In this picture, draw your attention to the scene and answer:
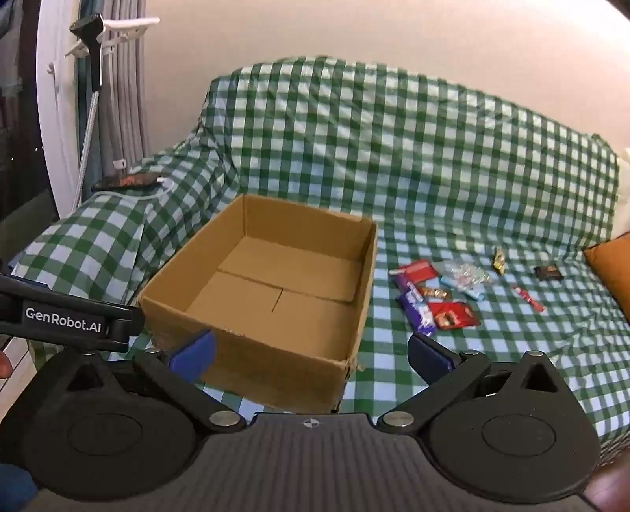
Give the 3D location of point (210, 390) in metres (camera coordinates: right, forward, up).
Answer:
(-0.144, 0.372, -0.180)

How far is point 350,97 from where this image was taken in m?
0.704

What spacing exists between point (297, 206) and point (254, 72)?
0.478m

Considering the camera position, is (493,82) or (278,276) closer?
(278,276)

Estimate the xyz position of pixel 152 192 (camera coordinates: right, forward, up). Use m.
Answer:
(-0.330, 0.534, 0.146)

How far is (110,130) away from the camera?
737mm

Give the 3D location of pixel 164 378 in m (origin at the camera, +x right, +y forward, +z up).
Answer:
(-0.042, 0.071, -0.033)

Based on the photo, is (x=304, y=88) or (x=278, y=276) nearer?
(x=278, y=276)

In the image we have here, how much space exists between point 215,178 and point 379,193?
1.487ft

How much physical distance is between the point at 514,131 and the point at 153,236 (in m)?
0.982

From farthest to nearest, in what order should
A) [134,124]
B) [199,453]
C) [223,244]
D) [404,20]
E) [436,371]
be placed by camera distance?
[134,124], [404,20], [223,244], [436,371], [199,453]

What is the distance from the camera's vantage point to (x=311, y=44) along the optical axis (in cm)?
75.4

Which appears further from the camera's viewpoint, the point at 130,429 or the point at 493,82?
the point at 493,82

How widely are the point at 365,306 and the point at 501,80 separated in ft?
3.042

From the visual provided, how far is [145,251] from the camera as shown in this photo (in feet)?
1.619

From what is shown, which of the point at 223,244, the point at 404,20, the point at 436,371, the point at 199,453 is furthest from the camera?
the point at 404,20

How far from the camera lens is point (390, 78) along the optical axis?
2.200 ft

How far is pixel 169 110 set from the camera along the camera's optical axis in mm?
950

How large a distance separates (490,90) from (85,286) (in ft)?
3.851

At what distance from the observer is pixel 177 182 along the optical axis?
0.608 meters

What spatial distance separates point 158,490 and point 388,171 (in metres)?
0.822

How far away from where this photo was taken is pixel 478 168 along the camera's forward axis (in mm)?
721

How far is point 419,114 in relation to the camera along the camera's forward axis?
69.5 centimetres
